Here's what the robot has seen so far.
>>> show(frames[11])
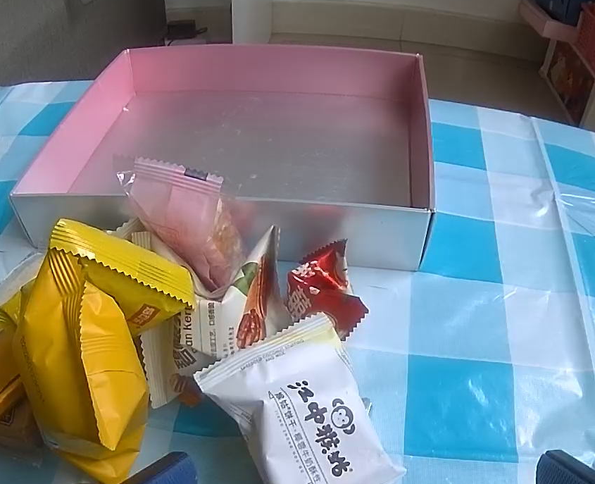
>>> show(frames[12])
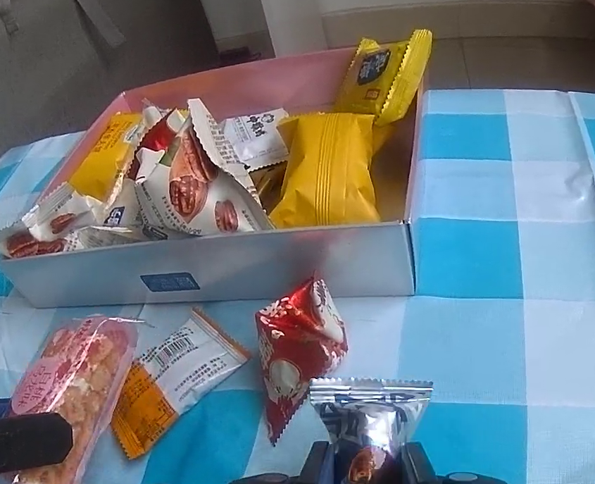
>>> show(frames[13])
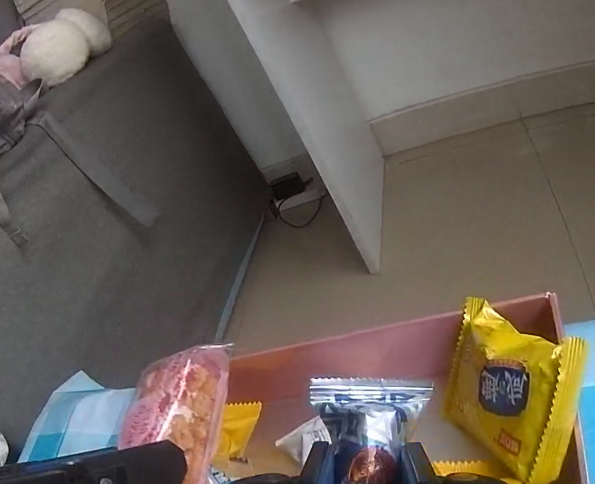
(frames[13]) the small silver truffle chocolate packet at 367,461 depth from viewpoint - 126 mm
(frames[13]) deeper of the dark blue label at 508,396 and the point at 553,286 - the point at 553,286
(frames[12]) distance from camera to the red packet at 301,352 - 197 mm
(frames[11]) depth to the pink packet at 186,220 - 211 mm
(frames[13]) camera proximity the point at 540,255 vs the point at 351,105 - the point at 540,255
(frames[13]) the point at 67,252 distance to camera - 620 mm
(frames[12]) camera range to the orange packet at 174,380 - 236 mm
